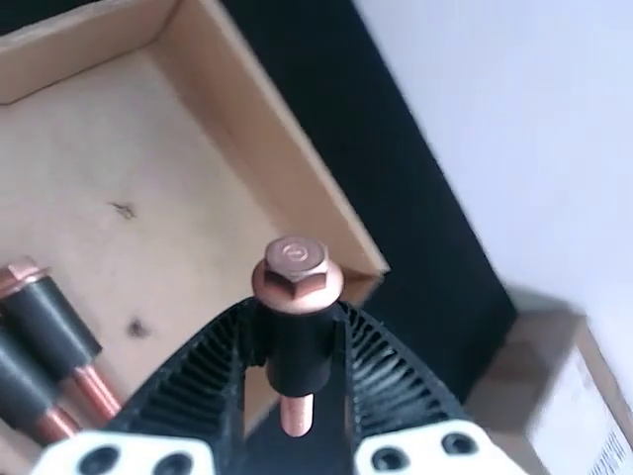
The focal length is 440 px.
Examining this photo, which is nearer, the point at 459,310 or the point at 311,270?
the point at 311,270

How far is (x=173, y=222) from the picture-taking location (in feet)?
0.672

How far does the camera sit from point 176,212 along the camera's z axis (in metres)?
0.206

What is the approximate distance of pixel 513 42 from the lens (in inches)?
10.10

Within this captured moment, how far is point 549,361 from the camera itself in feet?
0.963

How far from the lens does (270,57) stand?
25.1 centimetres

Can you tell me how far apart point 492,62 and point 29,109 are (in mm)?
243

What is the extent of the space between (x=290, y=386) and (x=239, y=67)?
5.47 inches

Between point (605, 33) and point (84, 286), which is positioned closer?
point (84, 286)

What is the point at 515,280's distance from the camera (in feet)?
1.132

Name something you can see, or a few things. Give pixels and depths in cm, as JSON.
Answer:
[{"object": "copper hex-head bolt", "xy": [297, 273], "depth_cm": 10.5}, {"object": "black sleeve", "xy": [297, 356], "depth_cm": 11.8}]

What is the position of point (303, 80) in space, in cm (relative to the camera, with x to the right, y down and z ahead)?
(-1.4, -9.2, 26.3)

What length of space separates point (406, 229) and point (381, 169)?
0.043 metres

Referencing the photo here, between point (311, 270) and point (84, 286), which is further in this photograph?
point (84, 286)

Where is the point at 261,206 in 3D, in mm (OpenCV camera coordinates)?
(-34, -17, 233)

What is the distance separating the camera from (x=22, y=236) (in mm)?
170

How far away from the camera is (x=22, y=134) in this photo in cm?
17.6

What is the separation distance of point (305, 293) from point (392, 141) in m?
0.215
